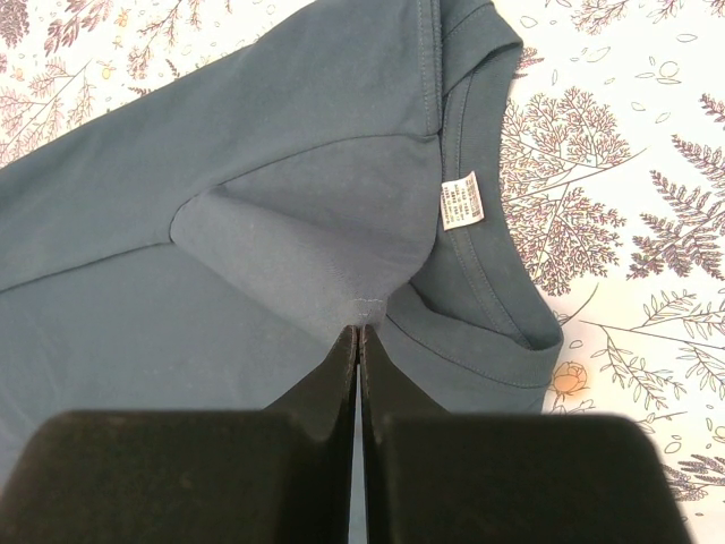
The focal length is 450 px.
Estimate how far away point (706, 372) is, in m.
0.218
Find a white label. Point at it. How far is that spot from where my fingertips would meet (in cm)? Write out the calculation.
Where the fingertips would meet: pixel (358, 334), depth ~ 14.9 cm
White label: pixel (461, 209), depth ~ 24.3 cm
Ahead = object depth - fingertip depth = 24.3 - 14.9 = 9.4 cm
Right of the fingertips ~ 5.5 cm
Down from the fingertips ~ -5.6 cm
Total distance = sqrt(ahead**2 + right**2 + down**2) = sqrt(9.4**2 + 5.5**2 + (-5.6)**2) = 12.2 cm
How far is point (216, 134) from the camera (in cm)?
30.7
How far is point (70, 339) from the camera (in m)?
0.410
